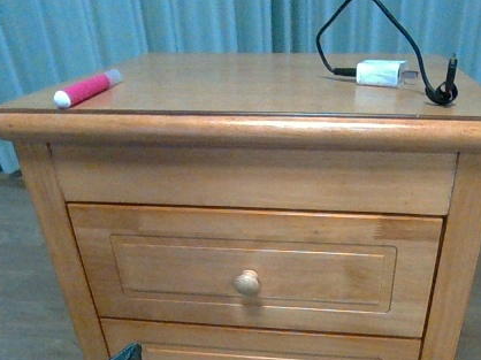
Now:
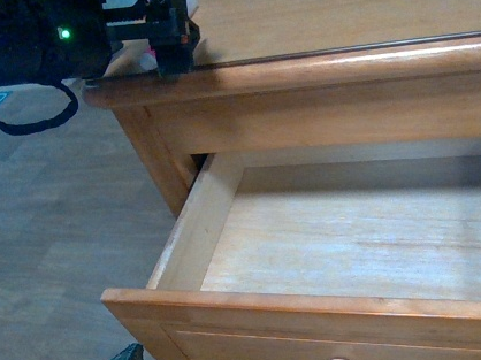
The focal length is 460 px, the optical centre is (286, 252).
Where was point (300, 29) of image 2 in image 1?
[210, 100]
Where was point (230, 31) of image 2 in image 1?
[146, 96]
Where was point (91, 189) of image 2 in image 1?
out of view
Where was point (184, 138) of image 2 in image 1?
[82, 183]
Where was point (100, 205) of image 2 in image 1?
out of view
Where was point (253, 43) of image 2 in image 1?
[165, 103]
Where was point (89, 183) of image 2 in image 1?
out of view
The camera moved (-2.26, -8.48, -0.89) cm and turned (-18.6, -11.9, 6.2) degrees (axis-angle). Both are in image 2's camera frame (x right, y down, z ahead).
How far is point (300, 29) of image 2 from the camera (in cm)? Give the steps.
Same point in image 1: (210, 100)
Lens distortion: small
Corrected for the turn = (210, 100) rotated by (18.6, 11.9, -6.2) degrees = (274, -82)
Parallax in y = -82 - 29 = -111 px
Pixels from centre = -82 - 252 = -334 px
Depth = (focal length * move down - pixels from centre * move ahead) / parallax = (460 * (-8.48) - (-334) * (-0.89)) / (-111) = (-3900.8 - 297.26) / (-111) = -4198.06 / (-111) = 37.8 cm
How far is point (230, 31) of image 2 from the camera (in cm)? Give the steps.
Same point in image 1: (146, 96)
Lens distortion: small
Corrected for the turn = (146, 96) rotated by (18.6, 11.9, -6.2) degrees = (204, -71)
Parallax in y = -71 - 31 = -102 px
Pixels from centre = -71 - 252 = -323 px
Depth = (focal length * move down - pixels from centre * move ahead) / parallax = (460 * (-8.48) - (-323) * (-0.89)) / (-102) = (-3900.8 - 287.47) / (-102) = -4188.27 / (-102) = 41.1 cm
